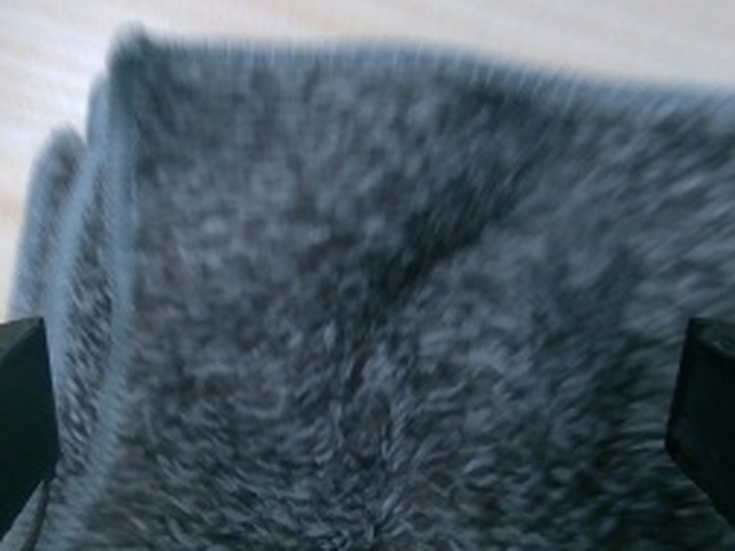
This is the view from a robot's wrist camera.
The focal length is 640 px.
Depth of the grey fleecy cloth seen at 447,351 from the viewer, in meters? 0.110
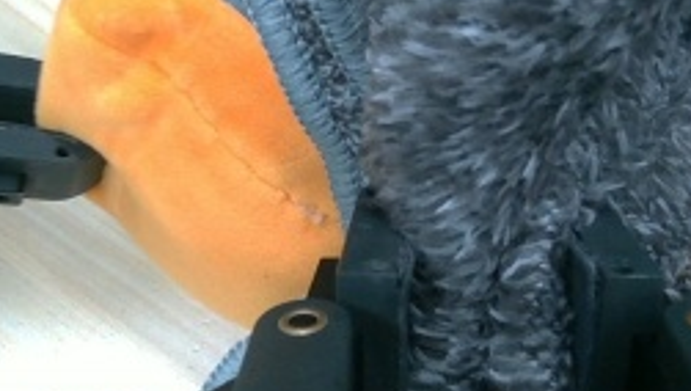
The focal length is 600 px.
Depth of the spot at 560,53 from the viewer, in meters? 0.072
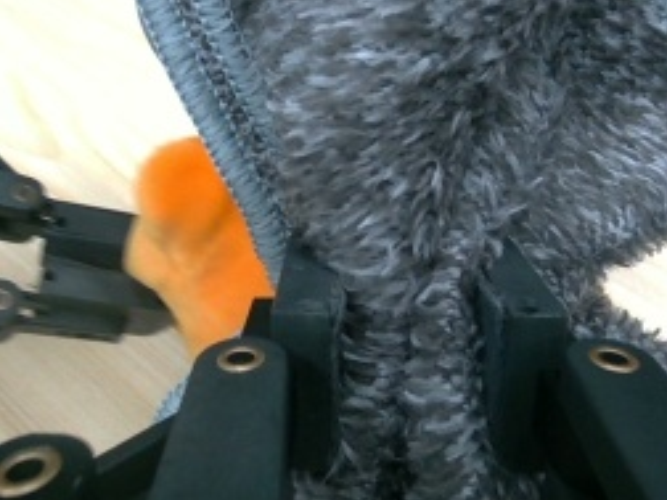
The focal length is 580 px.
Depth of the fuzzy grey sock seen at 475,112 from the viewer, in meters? 0.084
